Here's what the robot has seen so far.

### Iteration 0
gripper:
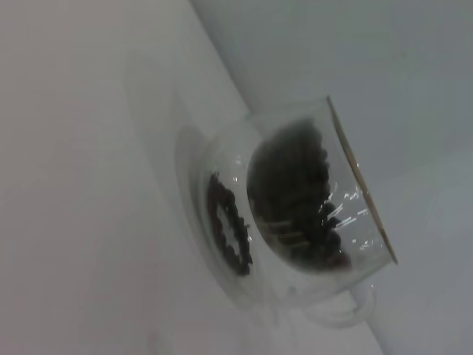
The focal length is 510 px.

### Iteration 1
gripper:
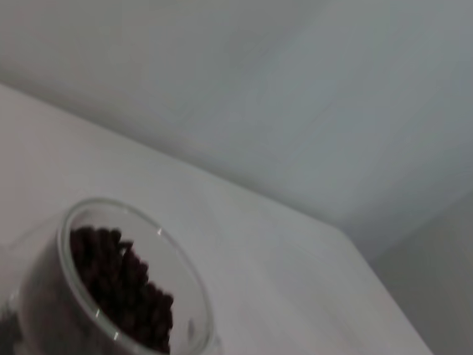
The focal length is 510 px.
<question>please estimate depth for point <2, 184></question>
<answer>31.5 centimeters</answer>
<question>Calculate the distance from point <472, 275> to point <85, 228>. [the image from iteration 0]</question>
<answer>66.6 centimeters</answer>
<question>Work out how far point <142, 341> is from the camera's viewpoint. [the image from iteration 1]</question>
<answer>22.9 centimeters</answer>
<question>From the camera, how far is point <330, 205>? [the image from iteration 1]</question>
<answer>87.2 centimeters</answer>
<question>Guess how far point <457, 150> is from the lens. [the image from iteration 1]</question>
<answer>93.8 centimeters</answer>
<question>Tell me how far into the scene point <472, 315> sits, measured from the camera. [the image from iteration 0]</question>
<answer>76.2 centimeters</answer>
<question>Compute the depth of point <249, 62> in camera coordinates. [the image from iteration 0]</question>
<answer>47.5 centimeters</answer>
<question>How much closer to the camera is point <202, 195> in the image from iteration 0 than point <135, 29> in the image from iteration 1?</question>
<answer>14.7 centimeters</answer>
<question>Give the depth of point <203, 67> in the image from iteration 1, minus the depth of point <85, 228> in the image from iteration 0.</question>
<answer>33.5 centimeters</answer>
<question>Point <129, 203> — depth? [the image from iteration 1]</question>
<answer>41.7 centimeters</answer>
